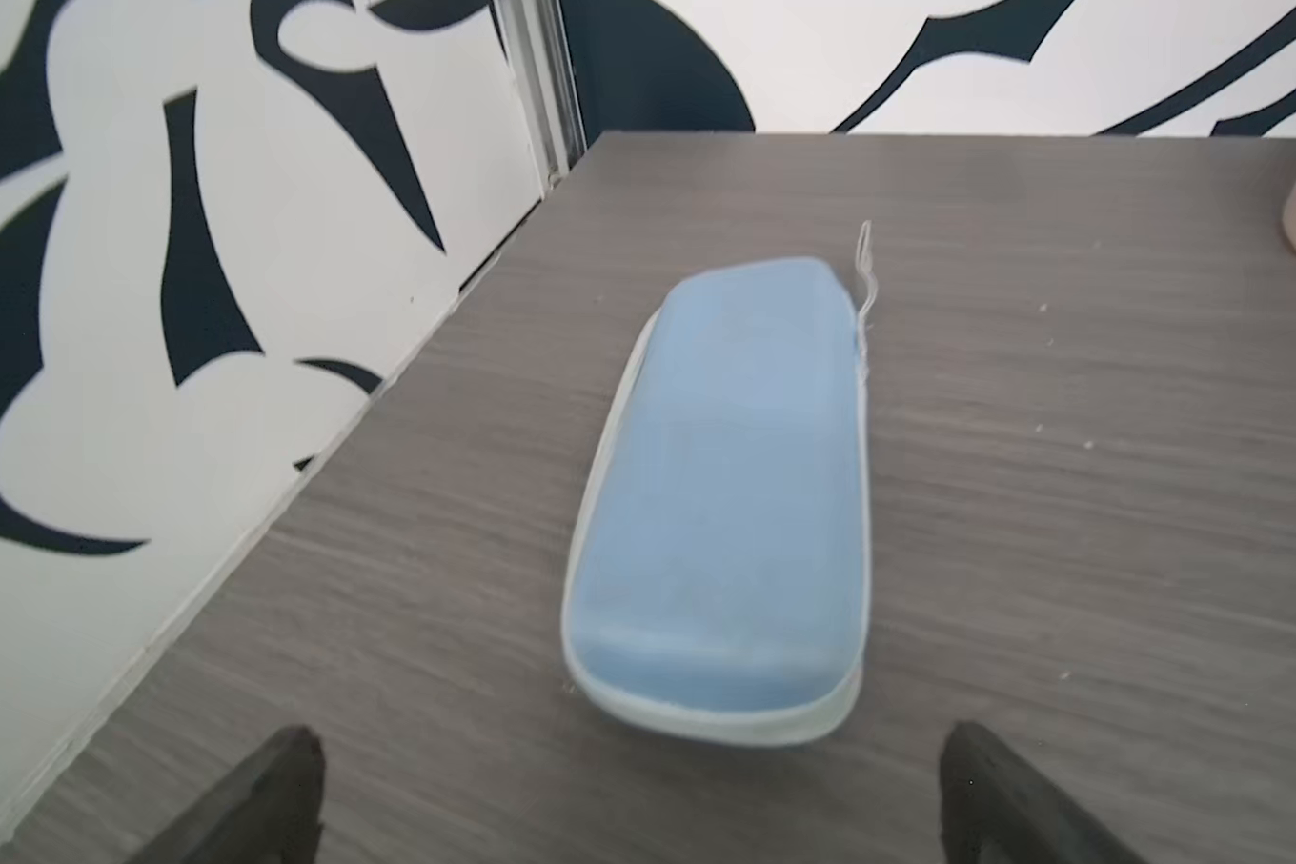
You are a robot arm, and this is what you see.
For the blue case at 725,498, the width is 8.0 centimeters.
